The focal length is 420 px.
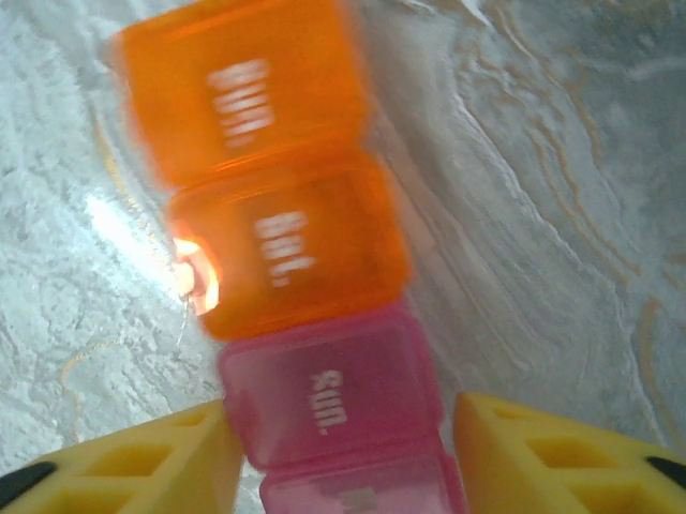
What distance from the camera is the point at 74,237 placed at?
0.100 metres

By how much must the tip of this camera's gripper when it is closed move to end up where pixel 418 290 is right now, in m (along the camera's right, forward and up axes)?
(0.016, 0.004, 0.028)

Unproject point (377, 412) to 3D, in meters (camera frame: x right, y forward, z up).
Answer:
(0.006, 0.079, -0.030)

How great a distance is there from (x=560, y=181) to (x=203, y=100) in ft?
0.248

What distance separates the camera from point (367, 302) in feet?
0.257

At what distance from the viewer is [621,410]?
100 mm

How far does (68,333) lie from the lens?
105 mm

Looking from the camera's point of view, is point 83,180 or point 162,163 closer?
point 162,163

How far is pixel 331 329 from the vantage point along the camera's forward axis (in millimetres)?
78

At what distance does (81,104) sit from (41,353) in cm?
6.3

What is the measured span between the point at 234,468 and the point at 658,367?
0.099 metres

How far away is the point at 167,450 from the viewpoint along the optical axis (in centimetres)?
7.0

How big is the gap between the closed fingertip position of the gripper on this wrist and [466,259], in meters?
0.044

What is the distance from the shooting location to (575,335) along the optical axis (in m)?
0.097

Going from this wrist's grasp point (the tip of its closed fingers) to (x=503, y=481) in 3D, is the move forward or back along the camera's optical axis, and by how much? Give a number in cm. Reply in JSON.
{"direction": "back", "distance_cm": 2.7}

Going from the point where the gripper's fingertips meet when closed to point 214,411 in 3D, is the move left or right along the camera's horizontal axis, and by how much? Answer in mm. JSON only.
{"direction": "left", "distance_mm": 27}

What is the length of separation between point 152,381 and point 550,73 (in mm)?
117

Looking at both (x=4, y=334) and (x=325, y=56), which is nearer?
(x=325, y=56)

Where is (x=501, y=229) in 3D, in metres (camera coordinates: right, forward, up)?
(0.035, 0.094, 0.006)

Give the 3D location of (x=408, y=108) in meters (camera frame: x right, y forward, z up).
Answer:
(0.014, 0.091, 0.032)

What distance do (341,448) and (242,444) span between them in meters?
0.020

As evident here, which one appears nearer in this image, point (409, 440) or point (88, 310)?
point (409, 440)

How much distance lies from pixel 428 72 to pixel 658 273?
0.225ft

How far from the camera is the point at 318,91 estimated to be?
0.245 ft

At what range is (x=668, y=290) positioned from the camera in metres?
0.094
